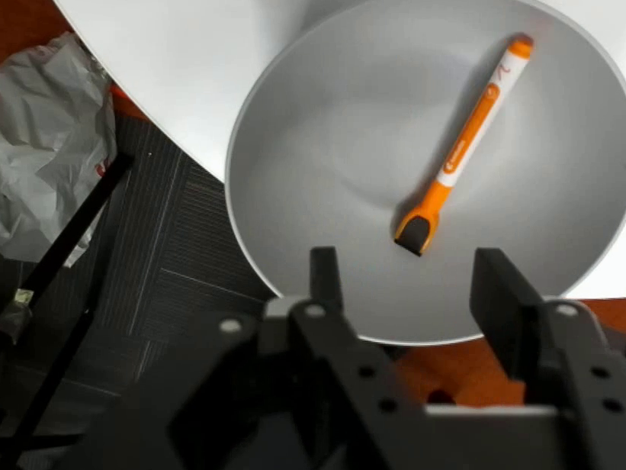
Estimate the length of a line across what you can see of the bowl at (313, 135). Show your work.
Physical span: about 17.0 cm
Opposite edges: (246, 256), (614, 69)
Apparent span = sqrt((614 - 246)^2 + (256 - 69)^2) = 413 px
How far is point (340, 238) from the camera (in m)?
0.31
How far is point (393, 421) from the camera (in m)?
0.08
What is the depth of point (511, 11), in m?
0.21
